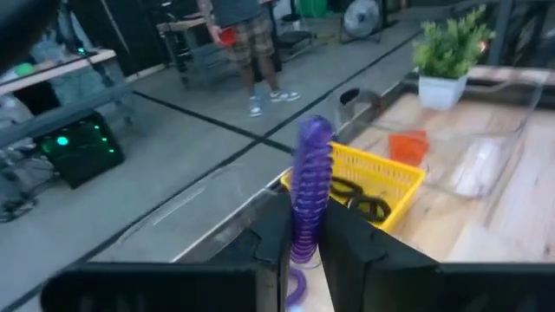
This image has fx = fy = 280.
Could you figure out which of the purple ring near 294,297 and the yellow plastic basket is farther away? the yellow plastic basket
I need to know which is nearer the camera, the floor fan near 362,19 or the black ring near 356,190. the black ring
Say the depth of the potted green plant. 49.9 cm
